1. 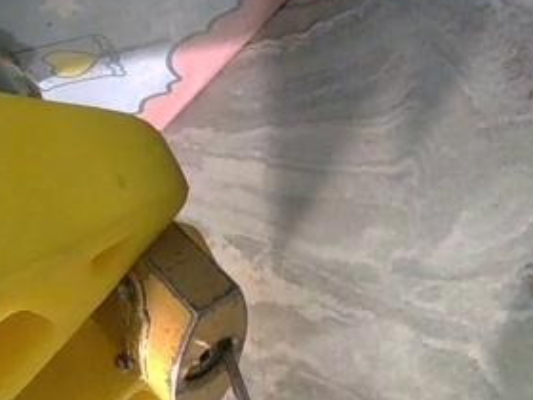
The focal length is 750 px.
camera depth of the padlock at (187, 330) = 9 cm.
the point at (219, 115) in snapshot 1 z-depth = 15 cm.
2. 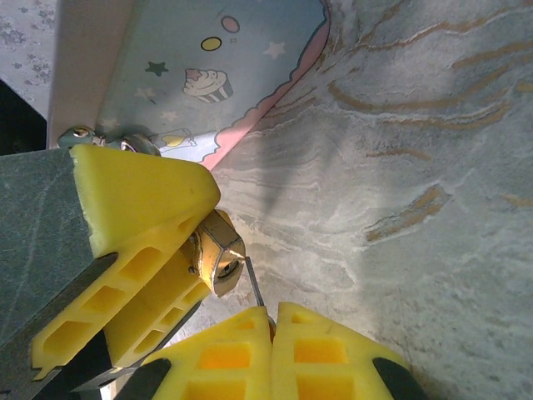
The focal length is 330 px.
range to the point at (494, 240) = 6 cm.
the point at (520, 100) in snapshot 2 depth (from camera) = 6 cm.
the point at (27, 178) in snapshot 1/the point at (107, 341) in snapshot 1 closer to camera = The point at (27, 178) in snapshot 1.
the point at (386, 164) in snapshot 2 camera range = 8 cm.
